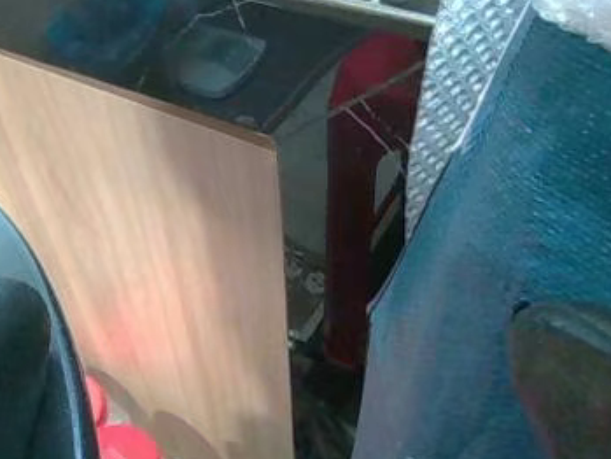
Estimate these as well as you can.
distance to the surface at (238, 447) minus distance to the surface at (251, 128): 296 mm
viewer distance to the surface at (217, 155): 489 mm
the surface at (158, 417) observed depth: 827 mm
the surface at (217, 155)–the surface at (354, 18) distance: 175 mm
nearer item, the surface at (284, 368) vs the surface at (499, 317): The surface at (499, 317)
